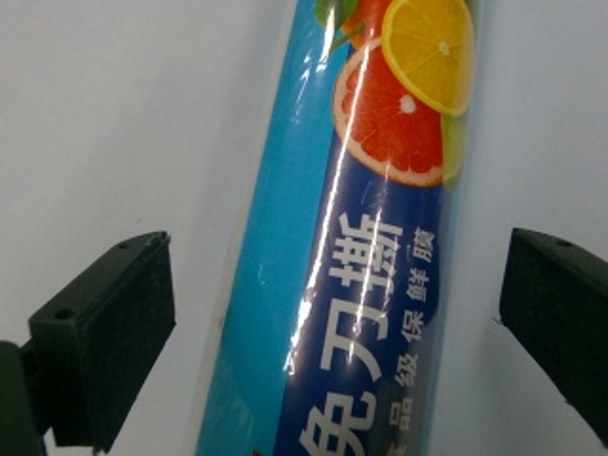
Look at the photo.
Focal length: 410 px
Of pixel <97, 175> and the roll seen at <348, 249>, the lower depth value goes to the roll seen at <348, 249>.
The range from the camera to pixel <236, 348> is 3 inches.
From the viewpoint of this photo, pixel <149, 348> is 3 inches away.
